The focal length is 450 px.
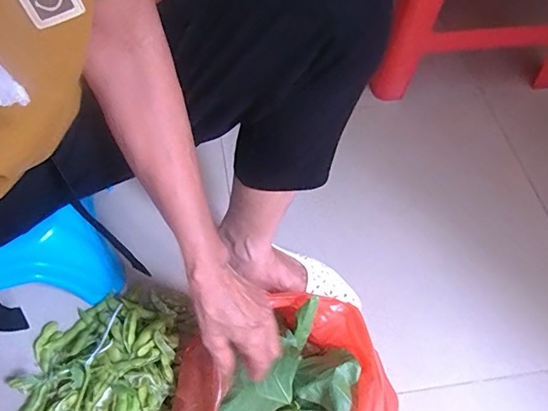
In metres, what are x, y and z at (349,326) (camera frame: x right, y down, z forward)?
(0.089, 0.146, 0.545)

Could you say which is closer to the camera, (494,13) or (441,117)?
(441,117)

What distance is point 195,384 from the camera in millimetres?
518

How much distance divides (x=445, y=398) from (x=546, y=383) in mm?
140

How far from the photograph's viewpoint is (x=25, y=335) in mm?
595

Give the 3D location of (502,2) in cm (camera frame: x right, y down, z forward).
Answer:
(49.3, -43.8, 105.0)

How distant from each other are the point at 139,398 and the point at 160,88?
0.375 metres

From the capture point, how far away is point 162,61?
14.15 inches

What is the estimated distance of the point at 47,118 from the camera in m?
0.285

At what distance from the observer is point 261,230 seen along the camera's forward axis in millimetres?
559

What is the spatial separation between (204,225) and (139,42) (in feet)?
0.514

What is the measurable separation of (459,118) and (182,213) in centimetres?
68.2

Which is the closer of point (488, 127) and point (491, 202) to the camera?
point (491, 202)

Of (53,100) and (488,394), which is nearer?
(53,100)

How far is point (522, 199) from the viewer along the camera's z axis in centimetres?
78.5

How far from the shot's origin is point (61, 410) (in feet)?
1.730

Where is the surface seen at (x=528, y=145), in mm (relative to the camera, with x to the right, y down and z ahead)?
(457, -105, 861)

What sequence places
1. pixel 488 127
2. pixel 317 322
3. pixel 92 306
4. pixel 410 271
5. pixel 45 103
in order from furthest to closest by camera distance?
pixel 488 127
pixel 410 271
pixel 92 306
pixel 317 322
pixel 45 103

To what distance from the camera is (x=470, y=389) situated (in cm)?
60.7

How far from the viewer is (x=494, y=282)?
0.699m

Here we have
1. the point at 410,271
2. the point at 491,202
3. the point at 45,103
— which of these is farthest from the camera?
the point at 491,202

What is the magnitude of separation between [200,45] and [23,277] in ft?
1.274

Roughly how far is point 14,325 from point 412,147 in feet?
2.300
